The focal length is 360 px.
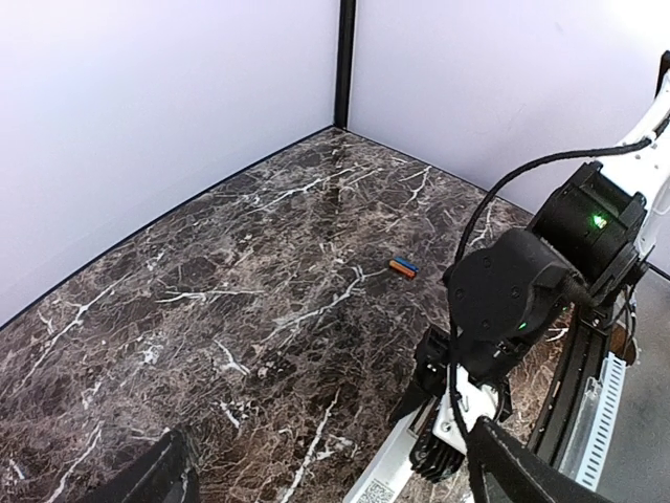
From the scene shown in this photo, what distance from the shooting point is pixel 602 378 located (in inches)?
16.15

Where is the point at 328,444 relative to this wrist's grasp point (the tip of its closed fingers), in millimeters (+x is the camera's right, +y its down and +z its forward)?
(-1, 163, 277)

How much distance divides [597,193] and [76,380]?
620mm

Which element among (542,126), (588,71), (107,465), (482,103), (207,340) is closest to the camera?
(107,465)

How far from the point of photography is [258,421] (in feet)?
1.26

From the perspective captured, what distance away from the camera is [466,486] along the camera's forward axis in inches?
12.90

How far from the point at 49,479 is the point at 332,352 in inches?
16.43

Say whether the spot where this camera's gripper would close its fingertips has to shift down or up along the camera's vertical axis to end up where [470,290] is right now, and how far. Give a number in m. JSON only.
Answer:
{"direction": "up", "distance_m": 0.030}

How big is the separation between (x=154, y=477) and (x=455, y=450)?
0.711ft

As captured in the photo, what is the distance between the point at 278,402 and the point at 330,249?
0.27 metres

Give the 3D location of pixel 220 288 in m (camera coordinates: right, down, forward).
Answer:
(-0.160, 0.054, 0.525)

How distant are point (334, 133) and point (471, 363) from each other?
76.1 cm

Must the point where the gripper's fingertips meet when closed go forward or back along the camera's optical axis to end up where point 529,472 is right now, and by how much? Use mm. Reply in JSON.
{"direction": "back", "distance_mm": 33}

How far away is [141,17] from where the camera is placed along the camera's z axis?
443mm

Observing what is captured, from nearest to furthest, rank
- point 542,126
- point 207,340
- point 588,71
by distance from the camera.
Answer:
point 207,340 → point 588,71 → point 542,126

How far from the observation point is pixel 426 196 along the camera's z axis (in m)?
0.72

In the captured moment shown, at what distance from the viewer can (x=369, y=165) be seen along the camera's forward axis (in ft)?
2.61

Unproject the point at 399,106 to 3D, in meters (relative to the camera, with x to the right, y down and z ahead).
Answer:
(0.189, -0.381, 0.869)

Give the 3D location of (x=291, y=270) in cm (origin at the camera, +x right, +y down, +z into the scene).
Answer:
(-5.5, 2.8, 55.8)

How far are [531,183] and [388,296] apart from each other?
49.1 centimetres

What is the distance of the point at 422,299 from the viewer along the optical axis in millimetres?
527

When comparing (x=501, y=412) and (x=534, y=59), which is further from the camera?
(x=534, y=59)

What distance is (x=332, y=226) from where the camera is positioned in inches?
25.09

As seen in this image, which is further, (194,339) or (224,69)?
(224,69)

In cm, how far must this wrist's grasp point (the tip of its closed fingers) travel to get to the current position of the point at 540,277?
15.6

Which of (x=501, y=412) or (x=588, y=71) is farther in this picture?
(x=588, y=71)

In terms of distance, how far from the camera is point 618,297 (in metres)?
0.51
